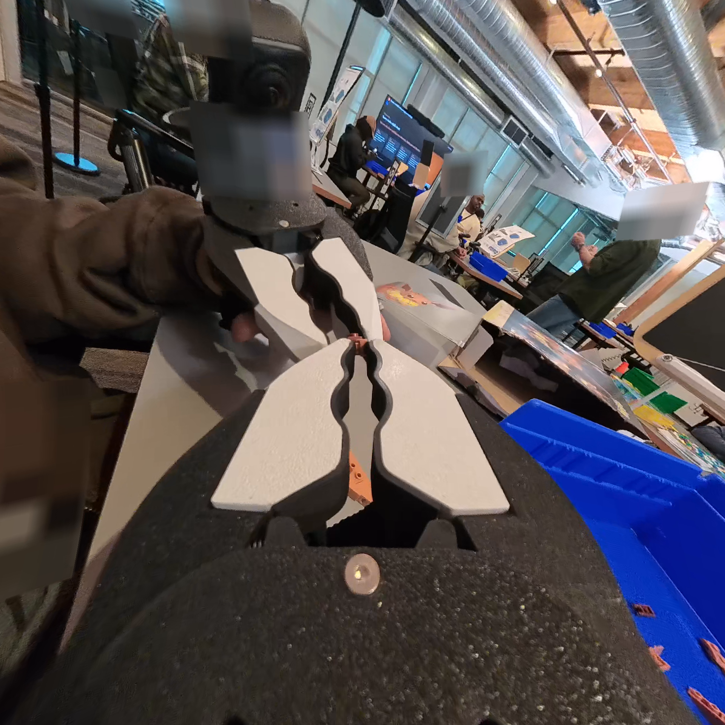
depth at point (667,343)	49 cm
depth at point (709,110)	268 cm
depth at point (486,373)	50 cm
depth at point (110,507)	14 cm
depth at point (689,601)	29 cm
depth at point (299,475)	7 cm
